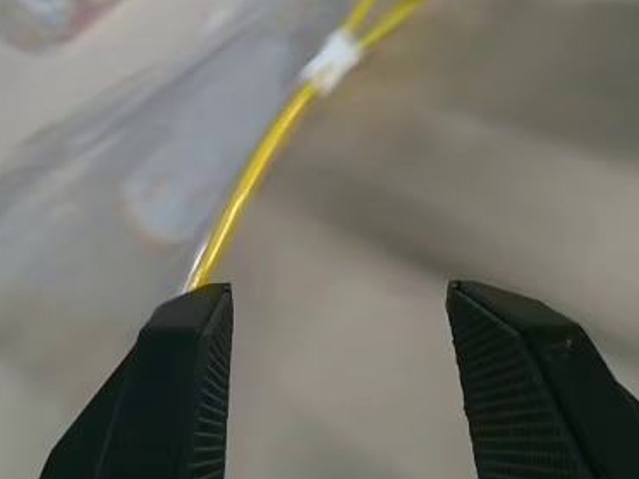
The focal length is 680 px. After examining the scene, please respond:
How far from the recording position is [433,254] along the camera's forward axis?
182 mm

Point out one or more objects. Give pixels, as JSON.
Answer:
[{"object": "clear plastic bag", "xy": [155, 157]}]

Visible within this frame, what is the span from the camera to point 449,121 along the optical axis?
0.211m

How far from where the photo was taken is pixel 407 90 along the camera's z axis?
0.224m

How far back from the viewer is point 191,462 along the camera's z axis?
62mm

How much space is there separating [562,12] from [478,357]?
167mm

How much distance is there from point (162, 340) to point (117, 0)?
0.316 m

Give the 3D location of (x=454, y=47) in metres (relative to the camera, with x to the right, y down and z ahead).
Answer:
(0.045, -0.064, 0.230)

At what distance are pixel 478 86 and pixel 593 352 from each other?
6.06 inches

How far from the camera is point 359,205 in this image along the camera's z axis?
200mm

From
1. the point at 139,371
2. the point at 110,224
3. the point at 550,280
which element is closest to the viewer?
the point at 139,371

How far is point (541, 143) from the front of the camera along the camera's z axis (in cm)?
19.4

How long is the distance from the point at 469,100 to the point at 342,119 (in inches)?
1.59

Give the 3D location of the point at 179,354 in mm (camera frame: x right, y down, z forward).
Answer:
(-15, 13, 74)

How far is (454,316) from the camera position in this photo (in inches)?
4.72

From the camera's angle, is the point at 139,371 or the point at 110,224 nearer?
the point at 139,371

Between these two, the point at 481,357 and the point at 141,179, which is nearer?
the point at 481,357

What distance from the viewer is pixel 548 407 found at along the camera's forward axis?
69mm
